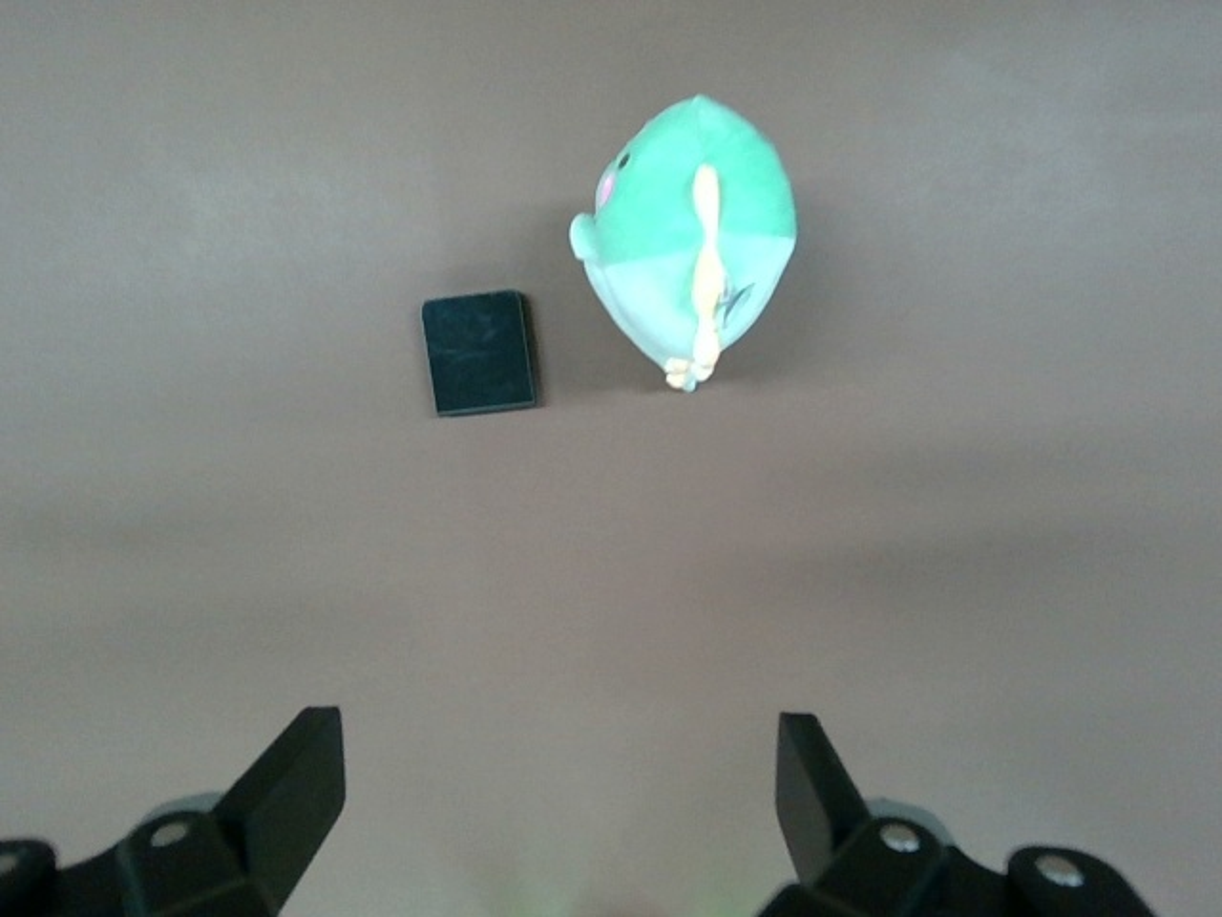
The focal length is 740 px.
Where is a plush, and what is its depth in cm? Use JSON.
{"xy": [684, 243], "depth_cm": 34.9}
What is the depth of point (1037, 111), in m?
0.502
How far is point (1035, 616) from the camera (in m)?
0.578
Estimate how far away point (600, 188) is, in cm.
38.2
